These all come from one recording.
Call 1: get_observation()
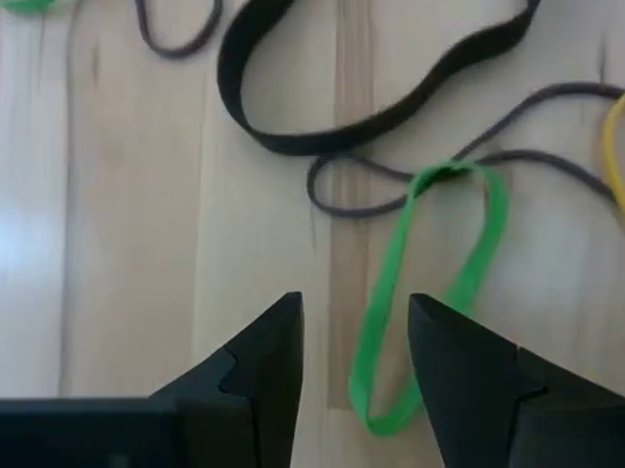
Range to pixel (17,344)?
150 mm.

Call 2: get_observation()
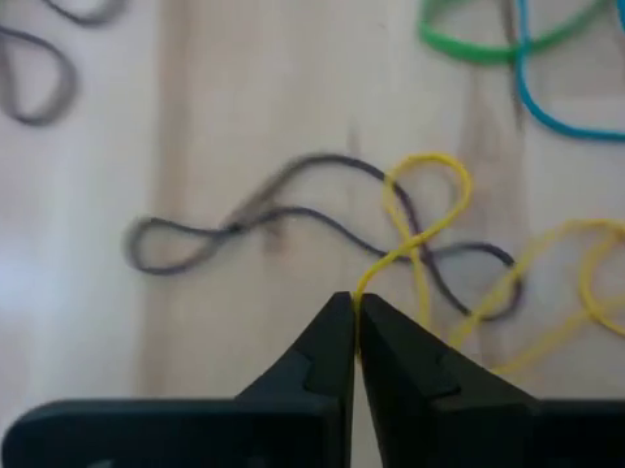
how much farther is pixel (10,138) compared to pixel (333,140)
26 mm.

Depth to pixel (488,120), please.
141 mm.

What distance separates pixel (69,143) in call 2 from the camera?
171 mm.

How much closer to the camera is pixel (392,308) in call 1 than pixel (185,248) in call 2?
32 mm.

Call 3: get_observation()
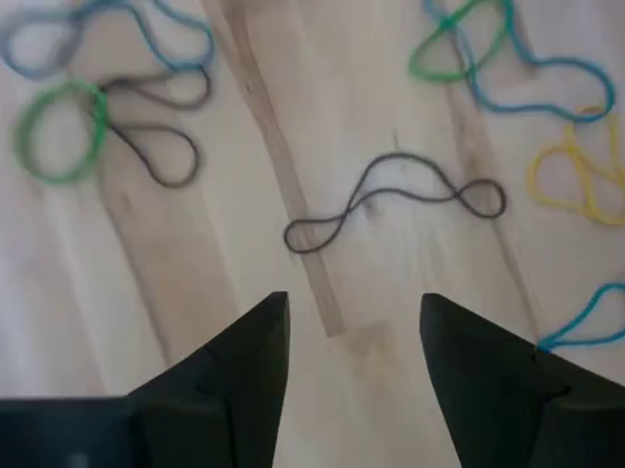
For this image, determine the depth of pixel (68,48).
254 mm.

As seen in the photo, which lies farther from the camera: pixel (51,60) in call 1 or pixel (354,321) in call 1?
Pixel (51,60) in call 1.

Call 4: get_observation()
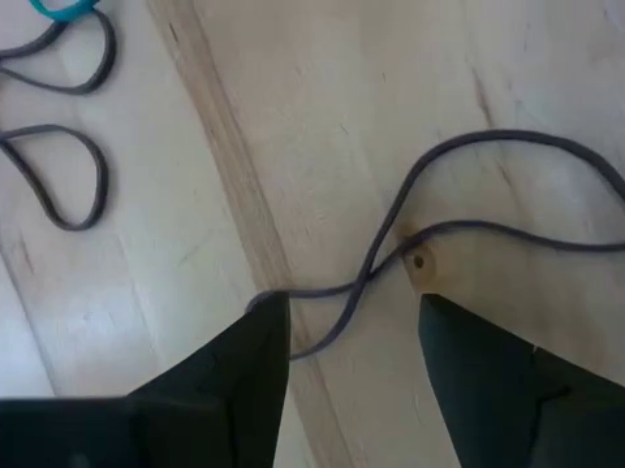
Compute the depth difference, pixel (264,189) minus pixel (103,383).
-26 mm.

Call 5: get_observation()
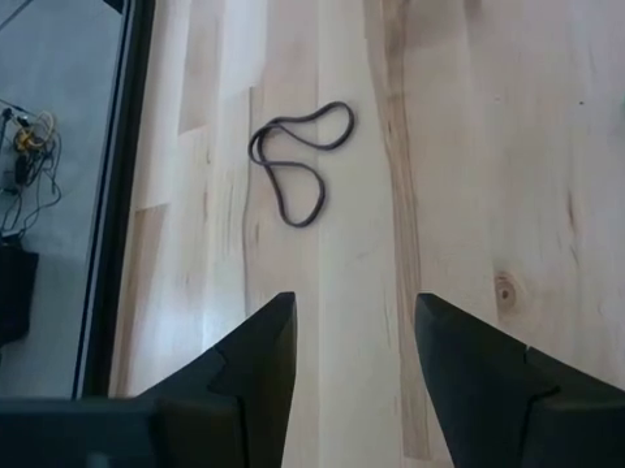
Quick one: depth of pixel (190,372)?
65 mm.

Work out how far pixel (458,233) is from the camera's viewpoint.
188 mm.

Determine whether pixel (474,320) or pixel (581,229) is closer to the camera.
Pixel (474,320).

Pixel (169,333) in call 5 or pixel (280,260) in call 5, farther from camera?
Pixel (169,333) in call 5.

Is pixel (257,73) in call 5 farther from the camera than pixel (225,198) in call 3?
Yes.

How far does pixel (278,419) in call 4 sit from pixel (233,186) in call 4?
68 mm.

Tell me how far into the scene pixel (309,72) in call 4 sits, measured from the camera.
117 mm.

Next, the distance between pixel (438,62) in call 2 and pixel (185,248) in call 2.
112 mm.

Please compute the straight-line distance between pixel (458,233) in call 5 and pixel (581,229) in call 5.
47 mm.

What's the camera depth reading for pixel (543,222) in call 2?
133 mm.

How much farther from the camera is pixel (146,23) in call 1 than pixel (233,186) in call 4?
25 mm.

